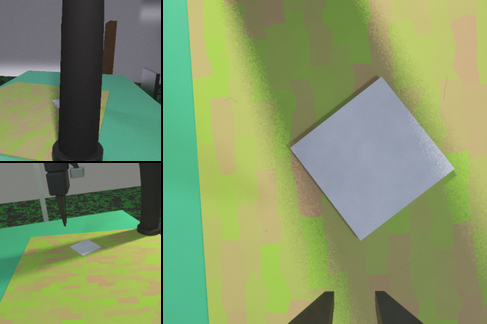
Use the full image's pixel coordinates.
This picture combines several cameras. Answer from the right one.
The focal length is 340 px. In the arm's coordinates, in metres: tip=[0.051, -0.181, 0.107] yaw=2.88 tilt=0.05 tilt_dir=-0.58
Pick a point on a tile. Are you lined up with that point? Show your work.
Tile: at (372, 158)
Where the gripper would land: (360, 250)
Gap right in the picture ≈ 0.008 m
Gap up in the picture ≈ 0.061 m
Picture right, in the arm's axes = (cos(yaw), sin(yaw)) = (cos(2.88), sin(2.88)) = (-0.966, 0.259)
Picture up, in the arm's axes = (-sin(yaw), cos(yaw)) = (-0.259, -0.966)
Move = gap right × picture right + gap up × picture up = 0.008 × (-0.966, 0.259) + 0.061 × (-0.259, -0.966) = (-0.024, -0.057) m
Goal = tip + move = (0.051, -0.181) + (-0.024, -0.057) = (0.027, -0.238) m
Distance to move = √((-0.024)² + (-0.057)²) = 0.062 m
Lined up (within 0.02 m)? 0.062 ≥ 0.02, so no
